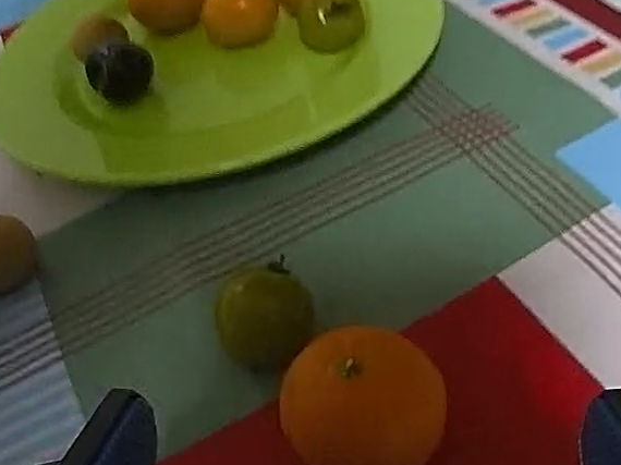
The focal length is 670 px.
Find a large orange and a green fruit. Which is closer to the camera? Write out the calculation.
Large orange: pixel (362, 407), depth ≈ 15.0 cm
Green fruit: pixel (264, 318), depth ≈ 18.2 cm
Depths: 15.0 < 18.2
Answer: large orange
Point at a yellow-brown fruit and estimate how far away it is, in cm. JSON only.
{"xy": [0, 255], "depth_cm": 20.7}
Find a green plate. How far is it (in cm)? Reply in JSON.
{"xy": [403, 73], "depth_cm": 25.7}
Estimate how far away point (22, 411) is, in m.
0.185
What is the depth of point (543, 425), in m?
0.174
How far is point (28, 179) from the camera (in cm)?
26.3
